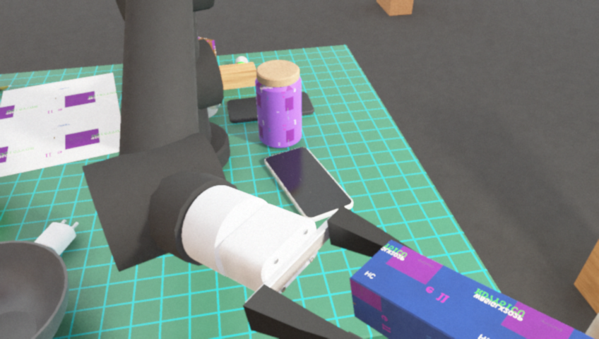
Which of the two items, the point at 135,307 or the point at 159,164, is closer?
the point at 159,164

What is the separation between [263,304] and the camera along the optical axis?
0.301 meters

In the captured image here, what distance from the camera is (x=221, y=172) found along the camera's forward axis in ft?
1.352

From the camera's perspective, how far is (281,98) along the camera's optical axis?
28.63 inches

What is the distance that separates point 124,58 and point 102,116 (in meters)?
0.425

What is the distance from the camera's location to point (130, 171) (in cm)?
39.4

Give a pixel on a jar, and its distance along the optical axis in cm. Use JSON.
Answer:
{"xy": [279, 103], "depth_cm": 73.2}

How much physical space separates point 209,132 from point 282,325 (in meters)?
0.489

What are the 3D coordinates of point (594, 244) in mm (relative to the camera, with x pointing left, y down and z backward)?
(-1092, 276, -1762)

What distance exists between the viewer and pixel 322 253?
0.612m

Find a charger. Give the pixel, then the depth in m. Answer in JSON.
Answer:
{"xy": [58, 236], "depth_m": 0.607}

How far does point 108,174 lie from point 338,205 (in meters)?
0.355

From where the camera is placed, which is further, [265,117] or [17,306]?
[265,117]

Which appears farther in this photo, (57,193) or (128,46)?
(57,193)

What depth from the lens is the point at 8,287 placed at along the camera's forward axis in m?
0.552

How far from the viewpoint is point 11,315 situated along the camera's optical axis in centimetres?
53.9

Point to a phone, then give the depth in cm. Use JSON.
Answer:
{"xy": [307, 183], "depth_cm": 70.8}

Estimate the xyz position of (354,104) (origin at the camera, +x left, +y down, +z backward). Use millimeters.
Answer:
(-105, -122, -900)

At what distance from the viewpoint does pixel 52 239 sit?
602 mm

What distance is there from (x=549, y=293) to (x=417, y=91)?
1376 mm
